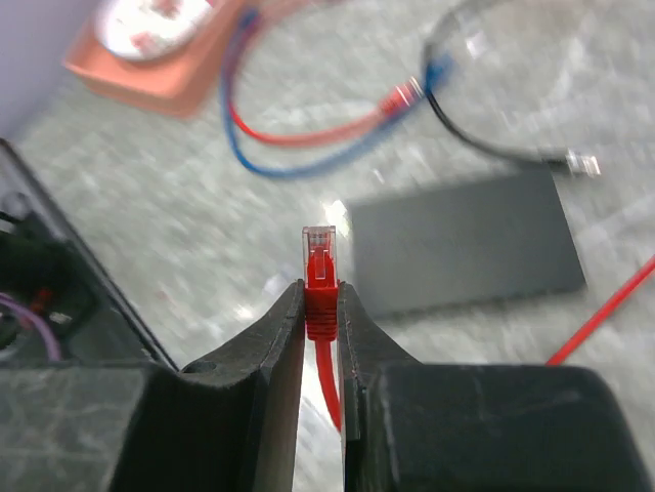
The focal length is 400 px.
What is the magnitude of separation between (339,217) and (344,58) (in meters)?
0.190

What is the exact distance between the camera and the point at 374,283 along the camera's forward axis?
0.312 meters

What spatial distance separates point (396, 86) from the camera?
402mm

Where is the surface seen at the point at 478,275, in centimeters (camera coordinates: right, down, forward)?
(10.3, 2.3, 29.0)

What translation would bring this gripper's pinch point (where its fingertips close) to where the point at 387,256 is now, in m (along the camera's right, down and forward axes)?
(0.046, -0.008, 0.167)

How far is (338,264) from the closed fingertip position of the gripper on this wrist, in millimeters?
205

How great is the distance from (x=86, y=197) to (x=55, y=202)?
0.053 m

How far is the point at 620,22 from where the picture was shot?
0.350 meters

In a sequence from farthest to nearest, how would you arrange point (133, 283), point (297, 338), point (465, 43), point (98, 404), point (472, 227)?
point (133, 283)
point (465, 43)
point (472, 227)
point (297, 338)
point (98, 404)

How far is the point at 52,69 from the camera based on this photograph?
0.607 meters

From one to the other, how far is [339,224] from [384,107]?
128mm

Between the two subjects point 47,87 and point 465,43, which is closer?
point 465,43

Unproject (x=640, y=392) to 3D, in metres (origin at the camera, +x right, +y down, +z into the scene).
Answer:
(0.196, 0.095, 0.256)

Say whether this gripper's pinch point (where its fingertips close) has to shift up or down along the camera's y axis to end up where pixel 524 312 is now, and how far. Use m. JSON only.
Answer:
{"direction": "down", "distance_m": 0.032}

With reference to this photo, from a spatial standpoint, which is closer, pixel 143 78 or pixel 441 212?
pixel 441 212

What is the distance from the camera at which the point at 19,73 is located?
584 mm

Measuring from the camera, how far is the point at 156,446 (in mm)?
36

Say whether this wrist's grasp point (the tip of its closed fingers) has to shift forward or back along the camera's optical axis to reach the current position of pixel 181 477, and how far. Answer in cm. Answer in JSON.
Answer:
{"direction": "back", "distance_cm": 10.8}

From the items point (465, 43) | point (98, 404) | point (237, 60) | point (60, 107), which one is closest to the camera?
point (98, 404)

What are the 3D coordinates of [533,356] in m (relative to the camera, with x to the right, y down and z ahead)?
(0.140, 0.079, 0.282)

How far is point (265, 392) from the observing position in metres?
0.067

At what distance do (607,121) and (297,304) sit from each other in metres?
0.331

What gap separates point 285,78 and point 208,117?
0.102m

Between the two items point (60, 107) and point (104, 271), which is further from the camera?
point (60, 107)

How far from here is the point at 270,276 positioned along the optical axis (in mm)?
372

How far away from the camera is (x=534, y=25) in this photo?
37.7 centimetres

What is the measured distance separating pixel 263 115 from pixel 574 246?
1.088ft
